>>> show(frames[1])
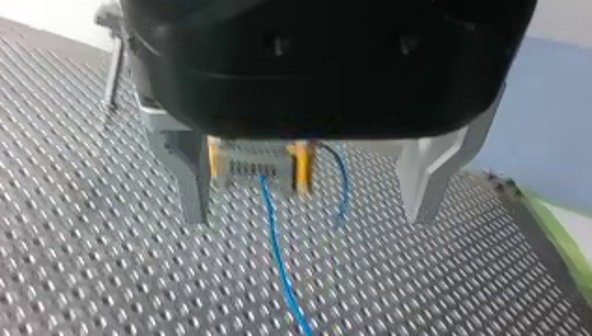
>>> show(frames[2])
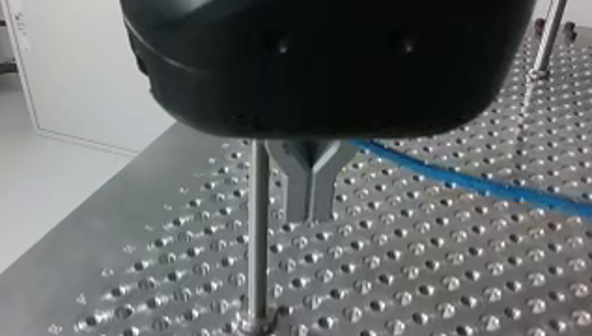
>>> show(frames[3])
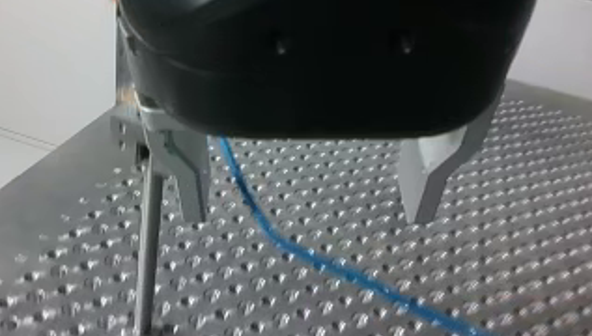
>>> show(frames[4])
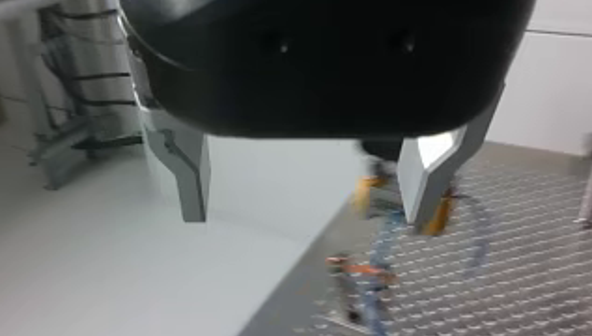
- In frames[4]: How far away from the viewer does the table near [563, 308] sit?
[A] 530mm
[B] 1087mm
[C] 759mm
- A
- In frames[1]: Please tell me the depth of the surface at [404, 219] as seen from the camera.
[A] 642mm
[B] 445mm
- A
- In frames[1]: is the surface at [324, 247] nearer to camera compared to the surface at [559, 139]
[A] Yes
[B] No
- A
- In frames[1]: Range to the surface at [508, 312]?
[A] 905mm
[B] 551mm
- B
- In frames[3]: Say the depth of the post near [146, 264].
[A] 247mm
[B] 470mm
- A
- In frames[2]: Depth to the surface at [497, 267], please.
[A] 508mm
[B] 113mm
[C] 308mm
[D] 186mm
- C
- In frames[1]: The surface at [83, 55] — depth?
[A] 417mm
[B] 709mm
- B
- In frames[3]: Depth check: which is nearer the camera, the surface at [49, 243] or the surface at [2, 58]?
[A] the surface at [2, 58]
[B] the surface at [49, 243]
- B
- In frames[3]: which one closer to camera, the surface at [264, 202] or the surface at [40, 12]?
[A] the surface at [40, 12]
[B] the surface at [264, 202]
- B
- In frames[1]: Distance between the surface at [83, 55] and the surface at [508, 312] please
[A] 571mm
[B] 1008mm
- A
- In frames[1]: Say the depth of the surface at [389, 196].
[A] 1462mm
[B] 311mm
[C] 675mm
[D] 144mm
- C
